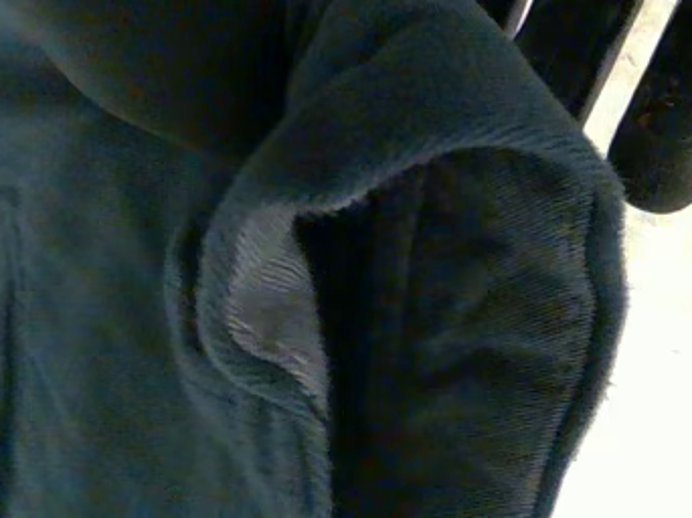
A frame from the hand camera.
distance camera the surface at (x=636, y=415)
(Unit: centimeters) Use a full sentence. In this image, the depth of the surface at (x=636, y=415) is roughly 71.2 cm.
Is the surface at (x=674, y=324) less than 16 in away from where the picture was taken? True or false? False
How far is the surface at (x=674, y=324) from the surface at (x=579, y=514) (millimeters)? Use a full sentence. The Euclidean distance from the surface at (x=674, y=324) to the surface at (x=579, y=514) measures 182 mm.
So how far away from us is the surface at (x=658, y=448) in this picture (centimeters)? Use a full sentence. In camera coordinates, the surface at (x=658, y=448) has a depth of 70.5 cm.
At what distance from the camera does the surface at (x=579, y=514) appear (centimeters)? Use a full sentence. The camera is separated from the surface at (x=579, y=514) by 66.5 cm.
